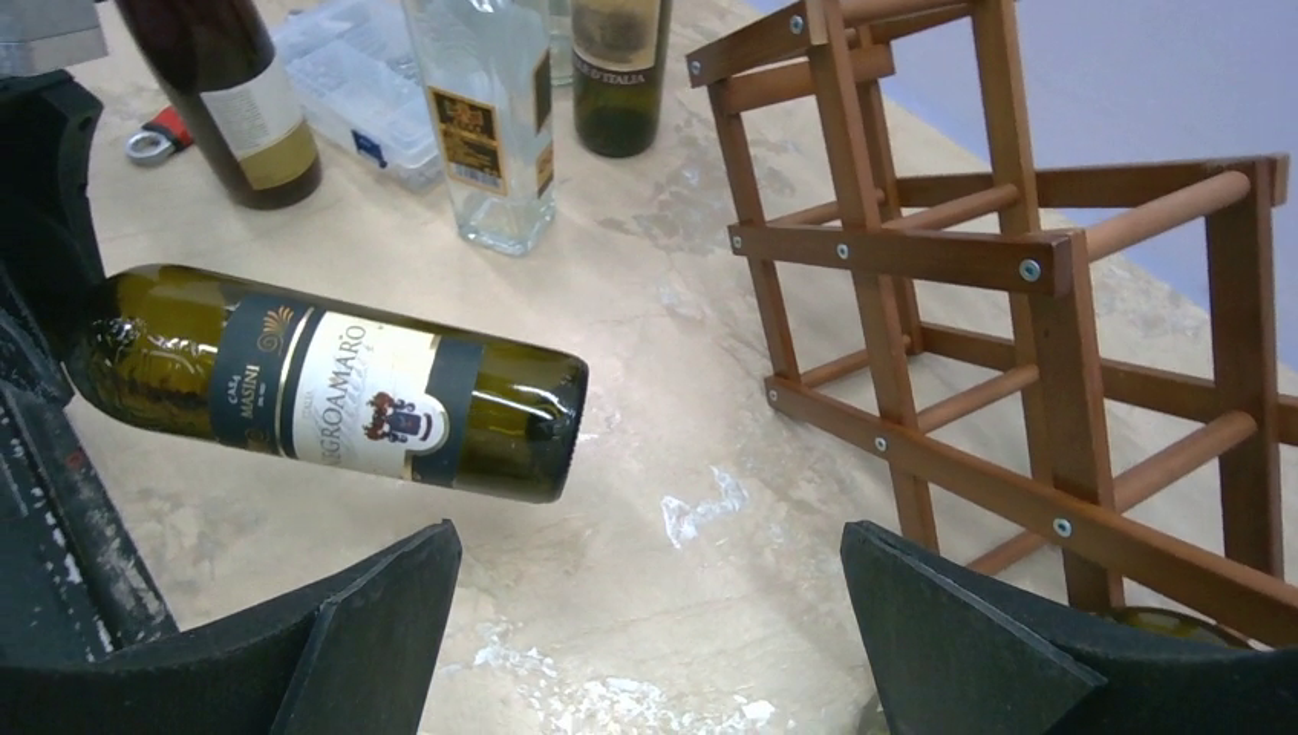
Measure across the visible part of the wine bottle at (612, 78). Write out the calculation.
Actual size: about 6.9 cm
Edges: (574, 78), (663, 78)
Apparent size = 663 - 574 = 89 px
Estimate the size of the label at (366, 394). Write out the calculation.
Actual size: about 9.9 cm
Edges: (216, 363), (465, 415)
Apparent size = sqrt((465 - 216)^2 + (415 - 363)^2) = 254 px
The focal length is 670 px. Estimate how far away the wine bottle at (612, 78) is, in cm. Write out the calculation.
Depth = focal length * actual size / apparent size = 670 * 6.9 / 89 = 51.9 cm
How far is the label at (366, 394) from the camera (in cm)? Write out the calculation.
Depth = focal length * actual size / apparent size = 670 * 9.9 / 254 = 26.1 cm
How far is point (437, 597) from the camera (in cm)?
13.0
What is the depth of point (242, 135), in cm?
44.7
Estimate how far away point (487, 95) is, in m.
0.384
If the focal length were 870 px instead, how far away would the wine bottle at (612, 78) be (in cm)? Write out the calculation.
Depth = focal length * actual size / apparent size = 870 * 6.9 / 89 = 67.4 cm
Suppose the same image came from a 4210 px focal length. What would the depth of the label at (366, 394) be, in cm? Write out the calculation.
Depth = focal length * actual size / apparent size = 4210 * 9.9 / 254 = 164.1 cm
